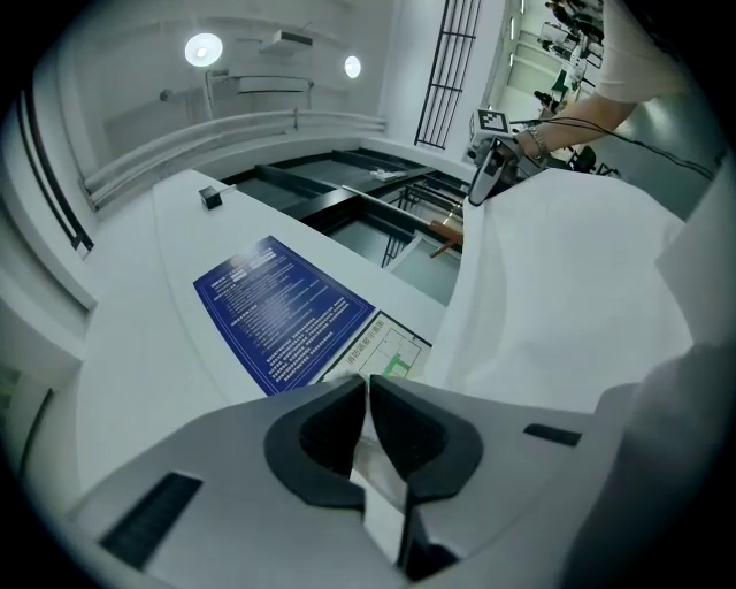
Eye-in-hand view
From the lens, point (396, 153) is about 329 cm away.
Looking through the camera, point (385, 143) is about 327 cm away.
The estimated distance from point (385, 143) to point (378, 206) is 319 cm.
The estimated depth of point (370, 167) from the camera is 289 cm.
